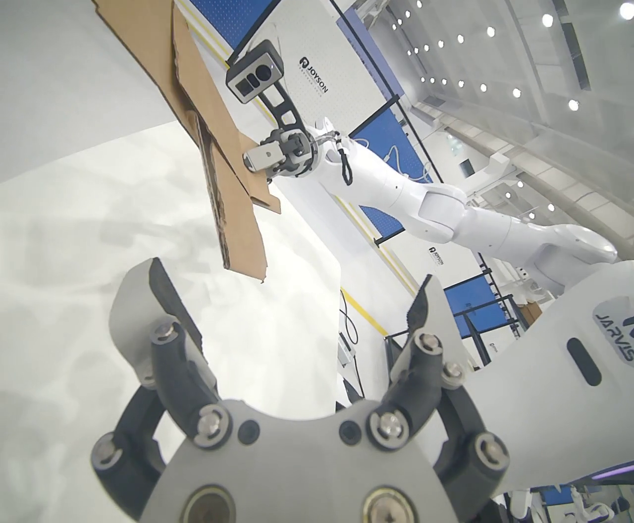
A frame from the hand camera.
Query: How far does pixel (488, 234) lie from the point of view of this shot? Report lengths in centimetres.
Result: It's 46.4 centimetres away.
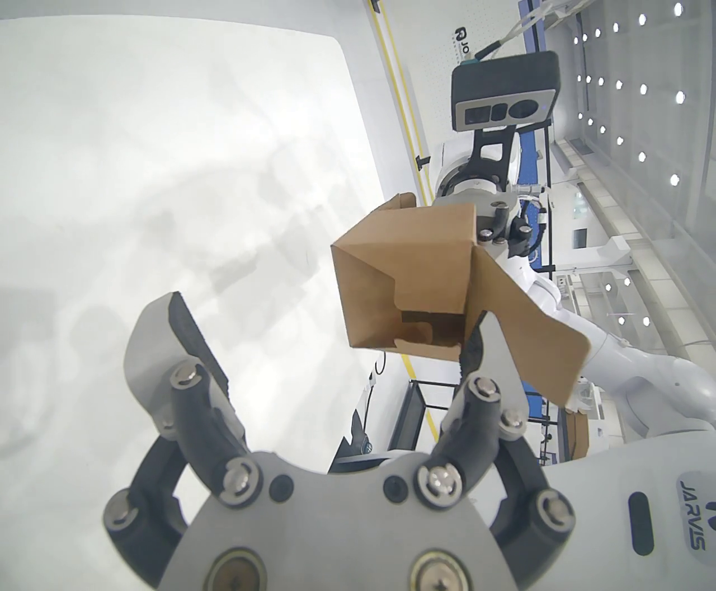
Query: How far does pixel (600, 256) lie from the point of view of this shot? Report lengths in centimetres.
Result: It's 471.1 centimetres away.
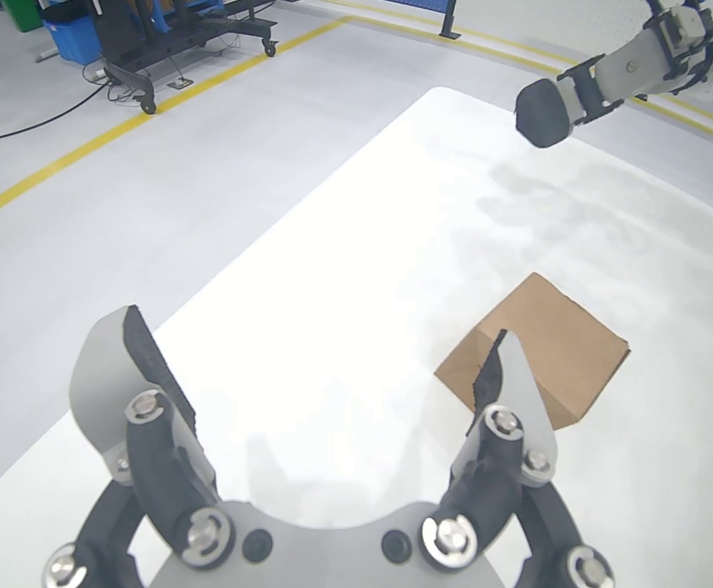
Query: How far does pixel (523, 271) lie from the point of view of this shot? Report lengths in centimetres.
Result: It's 37.0 centimetres away.
